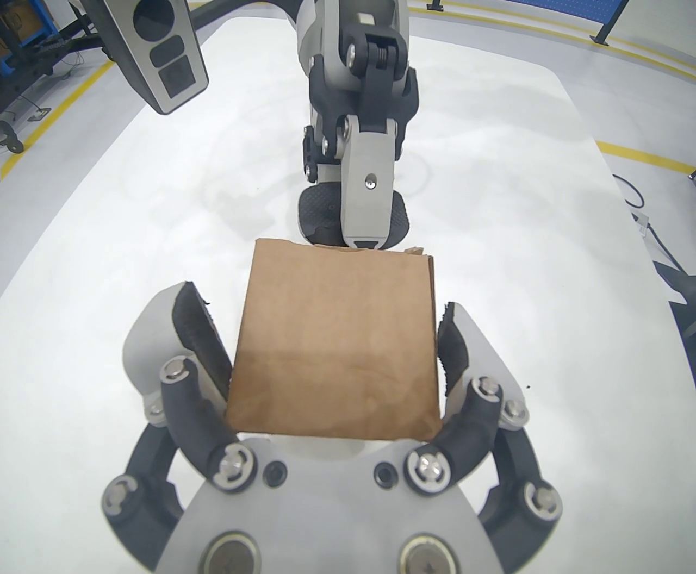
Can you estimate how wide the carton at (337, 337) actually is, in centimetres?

about 8.0 centimetres

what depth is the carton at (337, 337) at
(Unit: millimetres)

about 104 millimetres

